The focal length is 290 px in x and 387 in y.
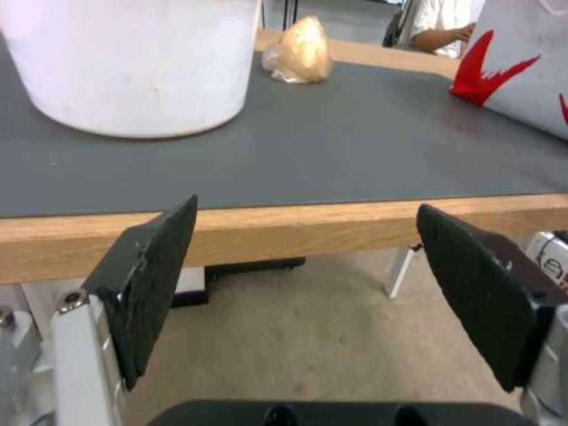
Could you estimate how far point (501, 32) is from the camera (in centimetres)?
43.2

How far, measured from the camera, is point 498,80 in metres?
0.448

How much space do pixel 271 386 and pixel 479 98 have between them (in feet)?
2.788

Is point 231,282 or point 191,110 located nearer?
point 191,110

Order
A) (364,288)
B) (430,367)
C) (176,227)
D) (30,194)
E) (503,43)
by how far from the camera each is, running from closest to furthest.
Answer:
1. (176,227)
2. (30,194)
3. (503,43)
4. (430,367)
5. (364,288)

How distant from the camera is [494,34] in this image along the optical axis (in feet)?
1.450

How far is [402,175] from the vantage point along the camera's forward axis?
11.15 inches

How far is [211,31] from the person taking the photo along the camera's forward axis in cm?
22.1

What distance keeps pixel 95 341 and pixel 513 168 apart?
16.64 inches

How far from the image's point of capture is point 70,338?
0.209 feet

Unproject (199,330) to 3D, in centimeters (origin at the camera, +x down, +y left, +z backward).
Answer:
(32.1, 31.3, -107.6)

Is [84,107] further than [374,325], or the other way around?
[374,325]

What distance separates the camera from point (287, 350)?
3.520 ft

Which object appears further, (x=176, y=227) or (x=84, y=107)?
(x=84, y=107)

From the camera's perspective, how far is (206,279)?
1.213m

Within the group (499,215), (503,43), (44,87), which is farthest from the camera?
(503,43)

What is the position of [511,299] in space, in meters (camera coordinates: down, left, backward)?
(0.017, -0.064, -0.080)

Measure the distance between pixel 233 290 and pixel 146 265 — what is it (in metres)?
1.171

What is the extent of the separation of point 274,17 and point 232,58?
2936 mm

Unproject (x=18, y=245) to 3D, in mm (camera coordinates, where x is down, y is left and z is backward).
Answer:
(13, 160, -173)

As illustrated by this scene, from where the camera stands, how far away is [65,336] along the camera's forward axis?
6.4 cm

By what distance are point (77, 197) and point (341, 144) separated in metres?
0.236

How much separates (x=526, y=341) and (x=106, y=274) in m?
0.114
